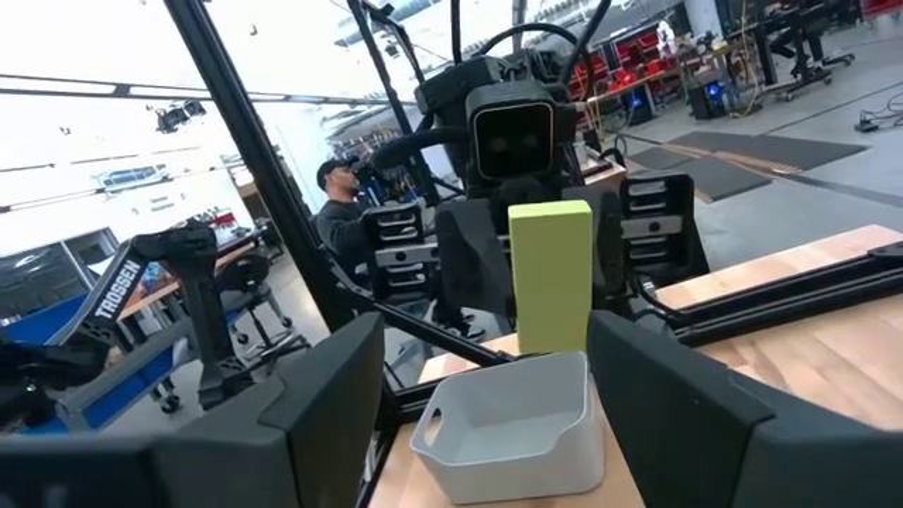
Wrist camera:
### How far is the yellow-green block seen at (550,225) in front of your fingers, counting only the gripper's forward direction? Roughly is fine. Use a full sentence.
The fingertips would come level with the yellow-green block after a forward move of 6 cm.

### What is the two-direction offset between the gripper axis and the yellow-green block? Roughly is fine. Use a full sentence.
Aligning the claw with the yellow-green block in the gripper frame takes 3 cm to the right and 1 cm up.

